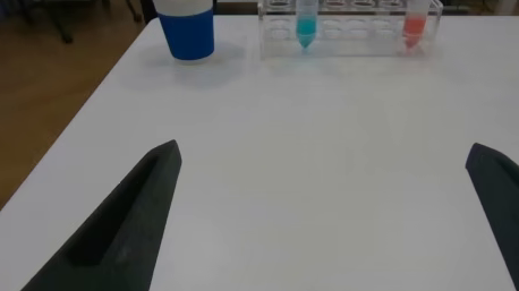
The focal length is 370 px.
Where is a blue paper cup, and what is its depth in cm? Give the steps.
Location: (192, 39)
Edges: (159, 21), (212, 19)
Size in pixels = sqrt((212 - 159)^2 + (21 - 19)^2) = 53 px
Actual size ≈ 6.4 cm
Depth = focal length * actual size / size in pixels = 370 * 6.4 / 53 = 44.7 cm
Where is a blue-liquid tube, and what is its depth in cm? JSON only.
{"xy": [305, 20], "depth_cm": 48.2}
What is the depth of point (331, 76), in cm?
47.1
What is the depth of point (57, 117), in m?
1.668
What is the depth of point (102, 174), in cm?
33.5
